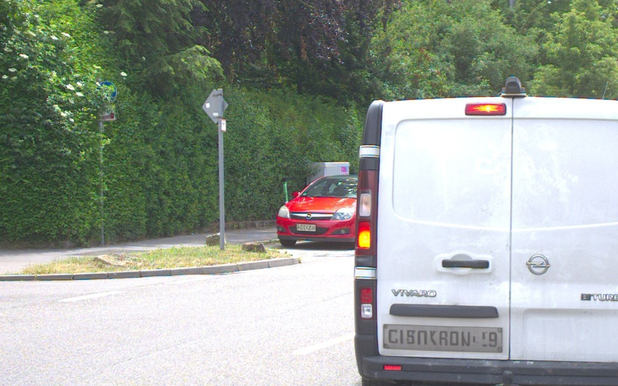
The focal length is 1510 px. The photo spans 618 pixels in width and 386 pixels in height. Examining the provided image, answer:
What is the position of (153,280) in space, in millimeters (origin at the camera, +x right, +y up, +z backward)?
(-2197, -1234, -21313)

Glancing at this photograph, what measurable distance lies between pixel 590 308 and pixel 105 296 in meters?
11.3

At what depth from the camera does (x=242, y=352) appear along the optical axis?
12356mm

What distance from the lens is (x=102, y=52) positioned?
2863 cm

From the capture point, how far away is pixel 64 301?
1818 centimetres

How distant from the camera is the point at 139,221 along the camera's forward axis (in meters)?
29.0

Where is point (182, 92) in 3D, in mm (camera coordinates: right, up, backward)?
(-2629, 2074, -31397)

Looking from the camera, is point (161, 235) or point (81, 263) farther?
point (161, 235)

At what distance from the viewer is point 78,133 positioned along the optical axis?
88.0ft

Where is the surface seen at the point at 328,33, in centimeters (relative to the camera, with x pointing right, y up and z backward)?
(46, 366, -3464)

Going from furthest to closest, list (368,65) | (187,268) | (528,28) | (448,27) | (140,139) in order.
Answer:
(528,28) → (448,27) → (368,65) → (140,139) → (187,268)

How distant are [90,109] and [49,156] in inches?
50.6

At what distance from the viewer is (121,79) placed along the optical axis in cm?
2868

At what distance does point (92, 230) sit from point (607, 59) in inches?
980

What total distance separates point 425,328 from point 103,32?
21.5 metres

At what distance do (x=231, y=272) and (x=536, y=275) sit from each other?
48.9 feet

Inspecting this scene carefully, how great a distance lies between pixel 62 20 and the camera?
2827 centimetres

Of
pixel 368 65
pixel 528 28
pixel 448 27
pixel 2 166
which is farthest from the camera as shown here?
pixel 528 28

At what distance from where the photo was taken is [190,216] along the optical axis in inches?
1216

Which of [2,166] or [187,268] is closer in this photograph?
[187,268]

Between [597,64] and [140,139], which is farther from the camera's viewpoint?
[597,64]

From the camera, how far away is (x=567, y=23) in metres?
56.9

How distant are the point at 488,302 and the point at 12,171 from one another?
19158 mm
